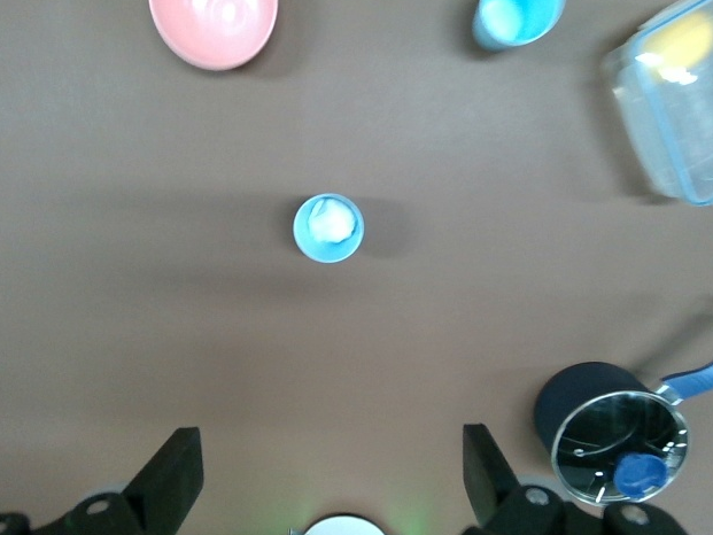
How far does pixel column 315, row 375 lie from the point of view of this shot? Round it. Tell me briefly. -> Maybe 0.64 meters.
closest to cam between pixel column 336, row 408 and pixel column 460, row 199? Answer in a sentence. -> The closer one is pixel column 460, row 199.
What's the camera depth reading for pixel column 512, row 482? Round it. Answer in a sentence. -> That's 0.11 meters.
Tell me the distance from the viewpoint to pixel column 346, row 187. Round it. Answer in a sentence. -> It's 0.56 meters away.
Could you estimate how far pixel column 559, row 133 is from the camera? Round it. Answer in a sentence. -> The camera is 0.54 meters from pixel column 559, row 133.
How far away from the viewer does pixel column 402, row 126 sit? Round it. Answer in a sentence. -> Pixel column 402, row 126 sits about 0.54 meters away.
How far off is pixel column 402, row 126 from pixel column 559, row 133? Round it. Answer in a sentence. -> I'd say 0.19 meters.
